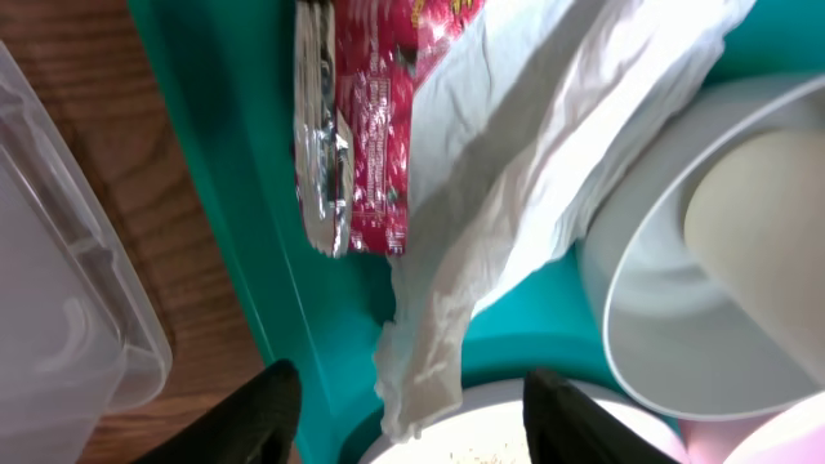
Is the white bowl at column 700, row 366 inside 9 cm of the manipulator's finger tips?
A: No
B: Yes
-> A
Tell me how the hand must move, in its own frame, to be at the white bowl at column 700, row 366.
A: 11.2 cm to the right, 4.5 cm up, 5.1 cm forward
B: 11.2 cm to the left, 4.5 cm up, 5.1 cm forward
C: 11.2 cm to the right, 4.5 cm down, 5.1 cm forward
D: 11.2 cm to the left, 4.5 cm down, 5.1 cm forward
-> C
